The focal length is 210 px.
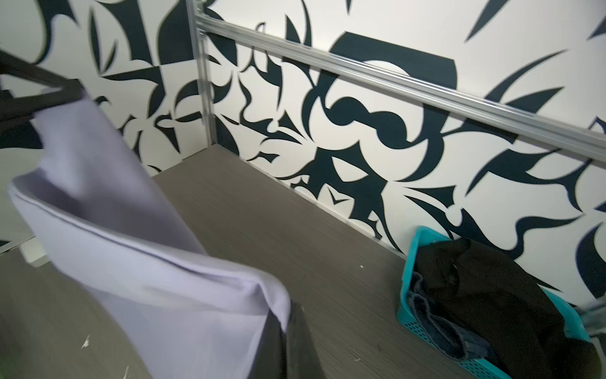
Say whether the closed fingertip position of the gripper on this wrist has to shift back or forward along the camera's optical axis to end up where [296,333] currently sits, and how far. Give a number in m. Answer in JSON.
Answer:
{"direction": "back", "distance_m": 0.022}

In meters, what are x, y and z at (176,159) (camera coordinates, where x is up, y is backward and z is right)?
(0.114, -0.827, -0.450)

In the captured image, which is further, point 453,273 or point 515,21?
point 453,273

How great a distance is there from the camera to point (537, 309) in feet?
1.423

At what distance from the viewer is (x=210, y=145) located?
3.042 feet

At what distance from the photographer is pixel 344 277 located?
56.0cm

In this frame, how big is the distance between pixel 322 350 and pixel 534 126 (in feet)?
1.817

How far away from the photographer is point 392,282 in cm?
56.7

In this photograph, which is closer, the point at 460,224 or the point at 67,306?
the point at 67,306

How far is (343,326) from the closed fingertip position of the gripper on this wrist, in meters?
0.463

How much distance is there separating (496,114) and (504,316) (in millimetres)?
375

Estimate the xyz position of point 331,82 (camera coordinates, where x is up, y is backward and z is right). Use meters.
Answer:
(0.270, -0.566, 0.104)

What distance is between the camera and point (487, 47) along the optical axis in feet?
1.214

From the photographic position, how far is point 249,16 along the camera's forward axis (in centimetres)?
61.3

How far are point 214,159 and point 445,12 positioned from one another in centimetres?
76.8

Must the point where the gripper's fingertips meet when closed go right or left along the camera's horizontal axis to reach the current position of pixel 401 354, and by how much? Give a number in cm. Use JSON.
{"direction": "right", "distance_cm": 23.3}

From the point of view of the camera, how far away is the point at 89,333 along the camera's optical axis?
41.6 cm

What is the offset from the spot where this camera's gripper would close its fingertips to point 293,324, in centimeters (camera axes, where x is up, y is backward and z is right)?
(0.6, 1.9, 0.0)

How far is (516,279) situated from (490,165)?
0.779ft

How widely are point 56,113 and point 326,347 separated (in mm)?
531

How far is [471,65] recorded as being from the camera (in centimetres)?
39.2

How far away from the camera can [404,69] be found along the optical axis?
1.496ft

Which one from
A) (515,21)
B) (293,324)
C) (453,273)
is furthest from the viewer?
(453,273)

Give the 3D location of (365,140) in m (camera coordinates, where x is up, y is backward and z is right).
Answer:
(0.131, -0.588, 0.202)

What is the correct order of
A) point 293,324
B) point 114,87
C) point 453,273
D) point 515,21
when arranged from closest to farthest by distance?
point 293,324 < point 515,21 < point 453,273 < point 114,87

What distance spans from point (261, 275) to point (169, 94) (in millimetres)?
796

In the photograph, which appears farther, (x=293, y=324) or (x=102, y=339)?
(x=102, y=339)
